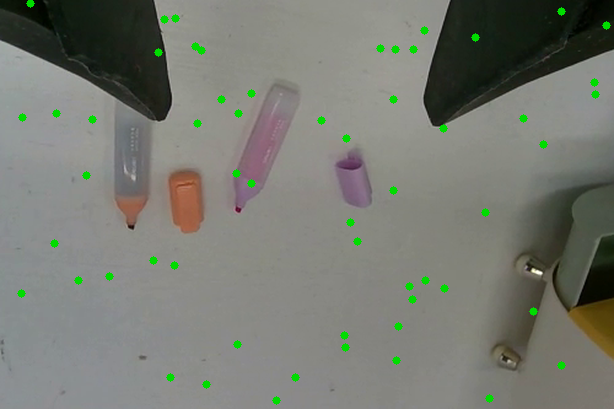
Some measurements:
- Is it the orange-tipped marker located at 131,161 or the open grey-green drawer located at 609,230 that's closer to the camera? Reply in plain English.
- In the comparison between the orange-tipped marker located at 131,161 and the open grey-green drawer located at 609,230, the closer to the camera is the orange-tipped marker.
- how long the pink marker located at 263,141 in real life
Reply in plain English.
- Along its longest axis, the pink marker located at 263,141 measures 10.4 centimeters.
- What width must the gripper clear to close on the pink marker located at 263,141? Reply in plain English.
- The pink marker located at 263,141 is roughly 2.4 centimeters across.
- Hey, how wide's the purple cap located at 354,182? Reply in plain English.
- The physical width of the purple cap located at 354,182 comes out to 2.4 centimeters.
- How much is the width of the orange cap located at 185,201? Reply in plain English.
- The true width of the orange cap located at 185,201 is 2.3 centimeters.
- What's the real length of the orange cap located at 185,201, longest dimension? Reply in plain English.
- The actual length of the orange cap located at 185,201 is close to 4.7 centimeters.
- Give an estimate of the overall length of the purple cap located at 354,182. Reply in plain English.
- Along its longest axis, the purple cap located at 354,182 measures 4.3 centimeters.
